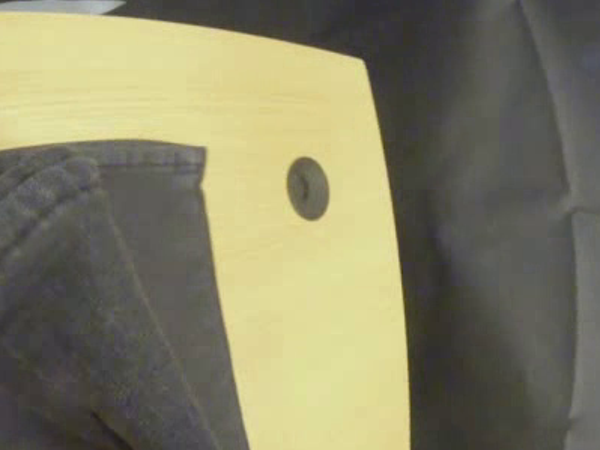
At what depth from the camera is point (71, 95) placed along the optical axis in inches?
11.00

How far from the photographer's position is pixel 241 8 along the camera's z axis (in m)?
0.944

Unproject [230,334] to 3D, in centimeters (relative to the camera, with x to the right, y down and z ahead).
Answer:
(-5.3, 9.6, 36.0)

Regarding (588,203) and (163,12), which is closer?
(588,203)

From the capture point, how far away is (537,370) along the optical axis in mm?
603

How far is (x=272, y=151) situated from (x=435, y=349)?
45.4 centimetres

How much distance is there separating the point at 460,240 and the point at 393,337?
0.707ft

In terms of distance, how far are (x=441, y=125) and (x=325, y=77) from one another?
272 millimetres

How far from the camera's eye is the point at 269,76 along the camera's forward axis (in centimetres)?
43.4

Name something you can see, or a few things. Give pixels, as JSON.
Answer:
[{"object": "dark grey jeans", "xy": [24, 334]}]

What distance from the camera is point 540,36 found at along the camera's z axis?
623mm

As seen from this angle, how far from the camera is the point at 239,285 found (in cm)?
37.5

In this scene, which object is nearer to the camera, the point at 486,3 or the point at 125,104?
the point at 125,104

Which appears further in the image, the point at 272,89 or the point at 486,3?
the point at 486,3

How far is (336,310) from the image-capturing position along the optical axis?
1.546 feet

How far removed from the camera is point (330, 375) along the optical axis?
0.454 m

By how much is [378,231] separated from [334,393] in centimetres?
21.1

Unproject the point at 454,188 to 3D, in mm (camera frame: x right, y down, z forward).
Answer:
(230, -65, 688)
